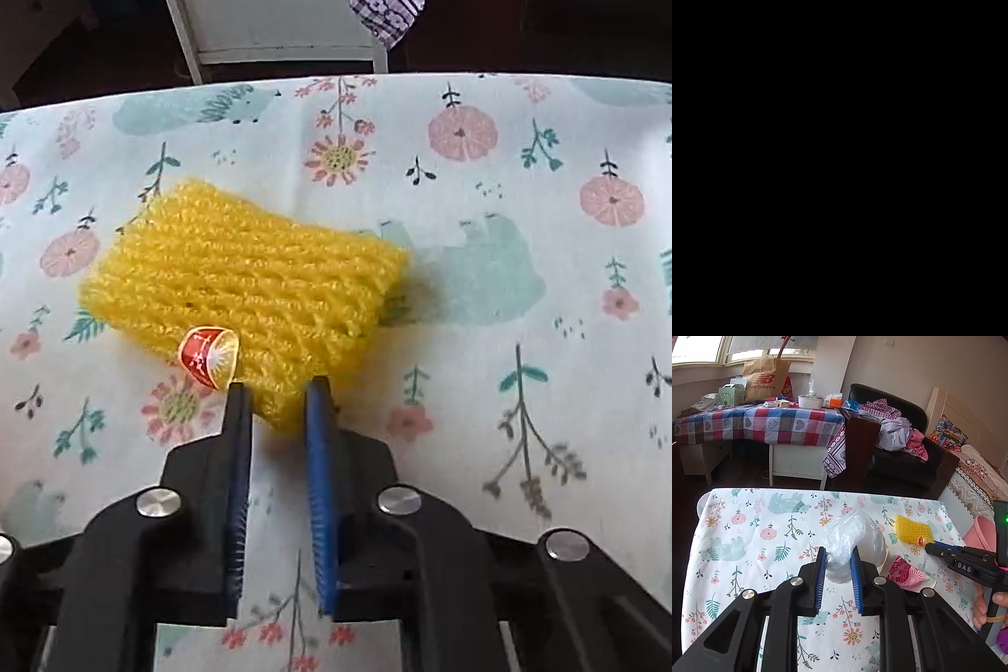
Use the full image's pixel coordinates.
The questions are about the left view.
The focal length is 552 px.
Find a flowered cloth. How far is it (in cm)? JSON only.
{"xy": [585, 291], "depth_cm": 13.6}
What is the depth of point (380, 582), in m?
0.067
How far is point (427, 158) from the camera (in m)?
0.175
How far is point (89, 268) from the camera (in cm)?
17.8
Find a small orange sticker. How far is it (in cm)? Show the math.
Location: (209, 357)
Opposite edges: (200, 385), (214, 327)
Size in the image = √((214 - 200)² + (385 - 327)²) = 60 px
True size ≈ 1.5 cm
Depth = focal length × true size / size in the image = 552 × 1.5 / 60 = 13.8 cm
